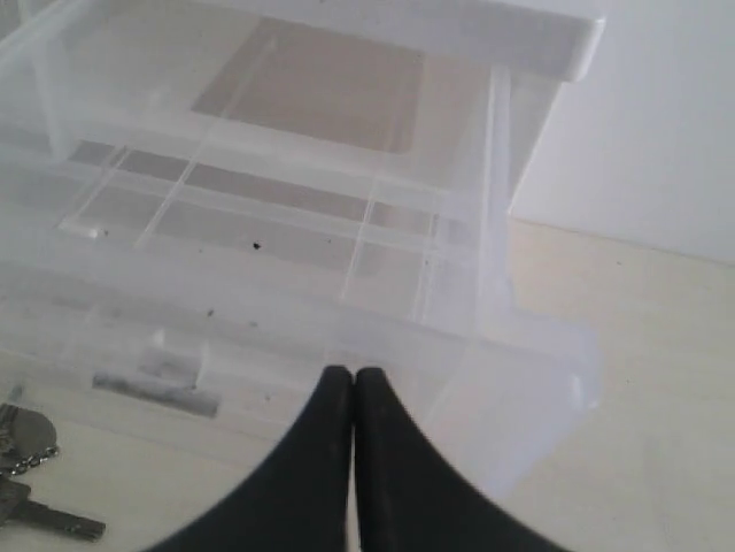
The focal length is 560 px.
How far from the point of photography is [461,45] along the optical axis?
16.5 centimetres

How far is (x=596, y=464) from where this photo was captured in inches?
12.84

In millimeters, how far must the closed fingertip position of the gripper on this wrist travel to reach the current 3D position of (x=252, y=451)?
200

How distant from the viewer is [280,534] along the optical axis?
6.1 cm

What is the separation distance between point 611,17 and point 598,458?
0.28 metres

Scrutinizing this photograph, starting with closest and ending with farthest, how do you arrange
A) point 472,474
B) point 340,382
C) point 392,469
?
point 392,469
point 340,382
point 472,474

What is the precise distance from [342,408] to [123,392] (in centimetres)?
25.8

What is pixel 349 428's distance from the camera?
9.3 cm

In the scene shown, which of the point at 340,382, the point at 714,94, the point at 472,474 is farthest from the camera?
the point at 714,94

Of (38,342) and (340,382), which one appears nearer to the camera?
(340,382)

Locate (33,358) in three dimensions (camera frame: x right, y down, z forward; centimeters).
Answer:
(-18.6, 5.8, 31.9)

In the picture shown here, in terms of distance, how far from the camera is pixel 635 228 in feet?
1.60

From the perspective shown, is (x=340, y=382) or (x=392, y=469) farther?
(x=340, y=382)

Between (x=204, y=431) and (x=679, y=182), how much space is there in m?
0.40

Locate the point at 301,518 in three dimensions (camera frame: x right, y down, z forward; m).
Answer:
(-0.007, 0.030, 0.065)

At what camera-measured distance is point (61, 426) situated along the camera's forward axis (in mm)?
293

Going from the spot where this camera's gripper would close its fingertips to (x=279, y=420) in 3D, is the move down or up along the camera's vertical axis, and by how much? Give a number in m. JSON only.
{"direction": "down", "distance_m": 0.060}

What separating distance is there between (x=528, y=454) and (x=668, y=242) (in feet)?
0.89

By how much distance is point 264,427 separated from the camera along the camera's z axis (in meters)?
0.31

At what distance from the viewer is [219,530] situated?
0.06m

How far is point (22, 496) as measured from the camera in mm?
263

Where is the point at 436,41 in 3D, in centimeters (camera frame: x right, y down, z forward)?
(2.1, -6.2, 16.6)

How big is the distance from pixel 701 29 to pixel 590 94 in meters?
0.08

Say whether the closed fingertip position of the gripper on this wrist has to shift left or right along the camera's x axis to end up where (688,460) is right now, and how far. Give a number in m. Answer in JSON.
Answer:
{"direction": "right", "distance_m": 0.191}

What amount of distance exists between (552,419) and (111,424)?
0.808ft

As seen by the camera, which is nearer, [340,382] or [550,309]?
[340,382]

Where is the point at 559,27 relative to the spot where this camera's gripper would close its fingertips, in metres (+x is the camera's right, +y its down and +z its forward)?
(0.054, -0.094, 0.037)
